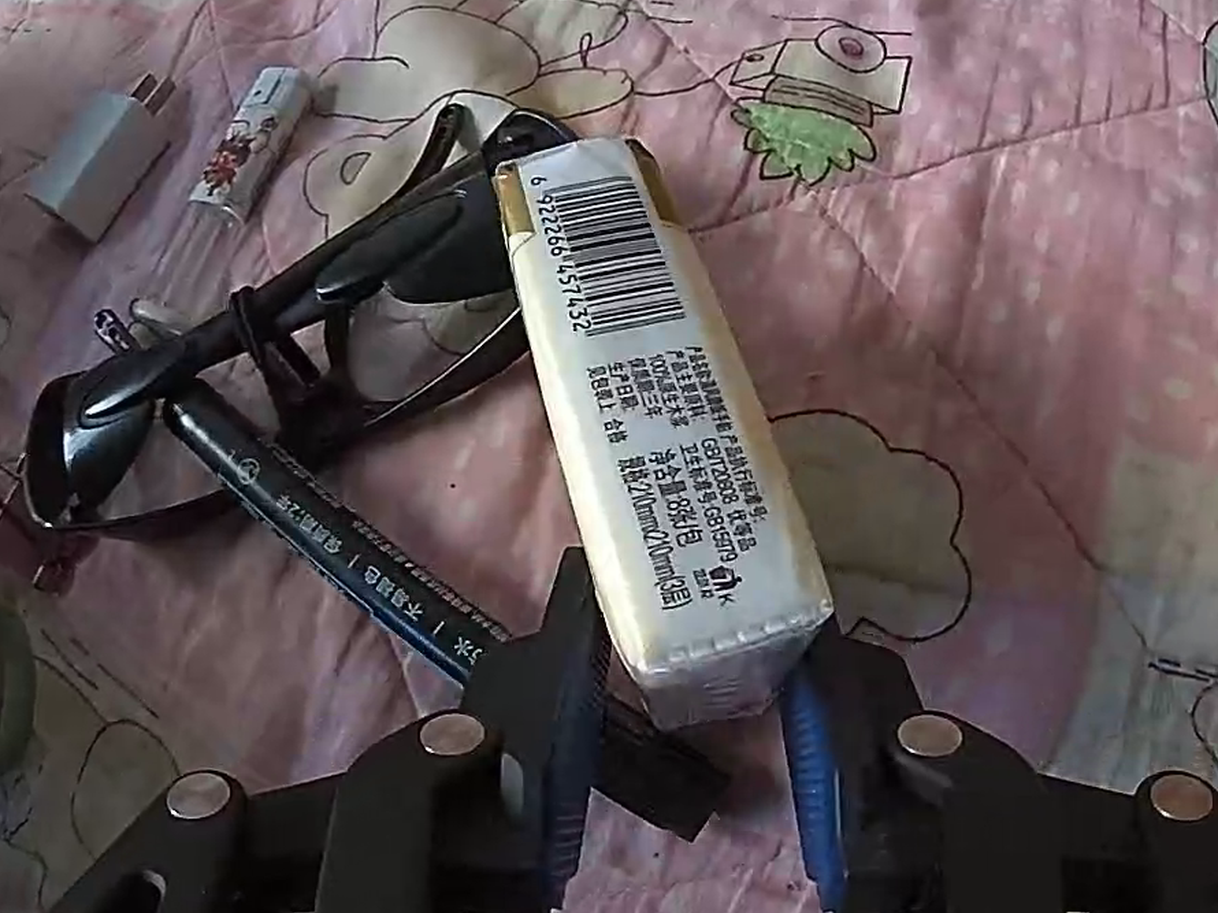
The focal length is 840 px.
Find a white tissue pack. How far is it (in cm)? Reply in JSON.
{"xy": [648, 389], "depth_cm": 9.9}
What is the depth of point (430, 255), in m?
0.154
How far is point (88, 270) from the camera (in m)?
0.201
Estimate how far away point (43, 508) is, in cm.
14.2
